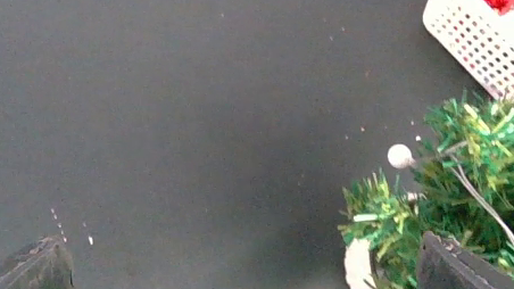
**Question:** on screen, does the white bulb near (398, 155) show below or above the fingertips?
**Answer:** In the frame, the white bulb near (398, 155) is above the fingertips.

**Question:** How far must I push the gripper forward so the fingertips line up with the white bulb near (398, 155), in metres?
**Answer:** In the gripper's forward direction, the gap from the tips to the white bulb near (398, 155) measures 0.186 metres.

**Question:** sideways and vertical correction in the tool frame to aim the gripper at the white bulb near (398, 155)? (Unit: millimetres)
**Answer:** In the tool frame, pointing the fingers straight at the white bulb near (398, 155) calls for a shift of 101 millimetres right and 89 millimetres down.

